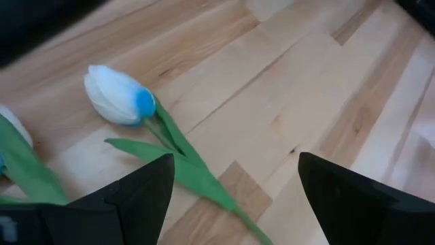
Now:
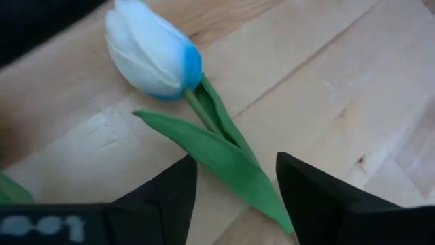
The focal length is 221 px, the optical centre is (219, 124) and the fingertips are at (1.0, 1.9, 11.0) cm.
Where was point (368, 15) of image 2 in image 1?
[292, 50]
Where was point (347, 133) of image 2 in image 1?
[280, 133]
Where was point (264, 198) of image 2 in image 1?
[210, 189]
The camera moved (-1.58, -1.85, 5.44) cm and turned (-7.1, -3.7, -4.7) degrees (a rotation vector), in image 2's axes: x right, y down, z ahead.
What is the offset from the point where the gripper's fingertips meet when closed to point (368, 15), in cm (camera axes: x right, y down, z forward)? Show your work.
In image 1: (292, 50)
Lens distortion: small
Without the rotation = (292, 50) rotated by (7.1, 3.7, 4.7) degrees = (320, 23)
Shift in x = 320 - 368 = -48 px
Pixels from centre = 320 - 219 = 101 px
Depth = (focal length * move right - pixels from centre * move ahead) / shift = (221 * (-1.58) - 101 * 5.44) / (-48) = (-349.18 - 549.44) / (-48) = -898.62 / (-48) = 18.7 cm
Right of the camera: about 12.8 cm
Down from the camera: about -9.4 cm
From the fingertips = (right, down, depth) - fingertips = (12.8, -9.4, 18.7) - (1.0, 1.9, 11.0) = (11.8, -11.3, 7.7) cm
If I closed now, would that point be between the fingertips? no
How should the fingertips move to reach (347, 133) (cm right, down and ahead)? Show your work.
In image 1: (280, 133)
Lens distortion: small
Without the rotation = (280, 133) rotated by (7.1, 3.7, 4.7) degrees = (296, 111)
Shift in x = 296 - 347 = -51 px
Pixels from centre = 296 - 219 = 77 px
Depth = (focal length * move right - pixels from centre * move ahead) / shift = (221 * (-1.58) - 77 * 5.44) / (-51) = (-349.18 - 418.88) / (-51) = -768.06 / (-51) = 15.1 cm
Right of the camera: about 8.9 cm
Down from the camera: about 0.6 cm
From the fingertips = (right, down, depth) - fingertips = (8.9, 0.6, 15.1) - (1.0, 1.9, 11.0) = (7.9, -1.3, 4.1) cm
If I closed now, would that point be between the fingertips? no
